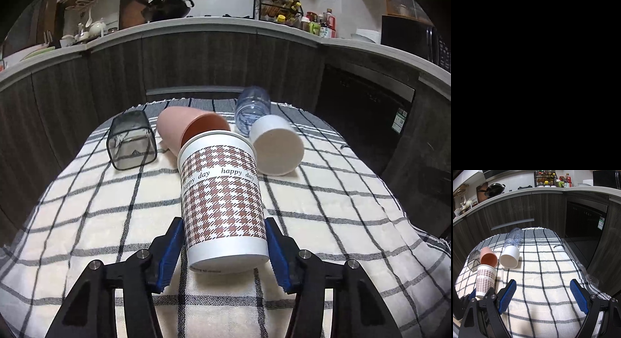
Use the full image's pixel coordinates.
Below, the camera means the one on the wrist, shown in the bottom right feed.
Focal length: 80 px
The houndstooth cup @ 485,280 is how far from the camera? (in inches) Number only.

7.0

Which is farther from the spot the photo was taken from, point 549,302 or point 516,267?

point 516,267

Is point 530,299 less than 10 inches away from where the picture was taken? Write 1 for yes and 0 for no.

1

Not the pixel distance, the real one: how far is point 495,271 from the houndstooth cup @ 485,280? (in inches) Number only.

1.9

